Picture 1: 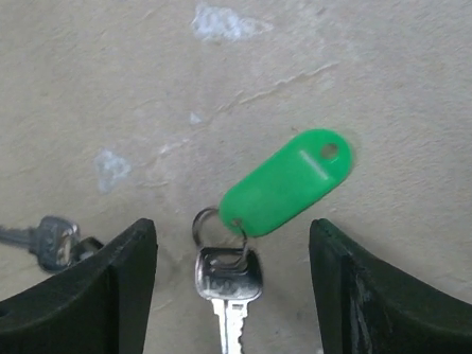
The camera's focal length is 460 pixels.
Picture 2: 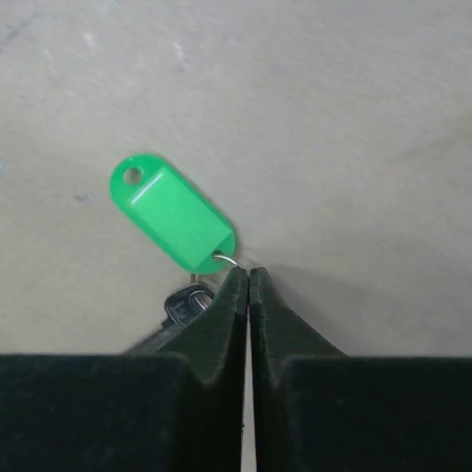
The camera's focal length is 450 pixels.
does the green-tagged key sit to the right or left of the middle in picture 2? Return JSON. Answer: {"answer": "left"}
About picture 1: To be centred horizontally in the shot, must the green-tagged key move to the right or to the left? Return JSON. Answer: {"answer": "left"}
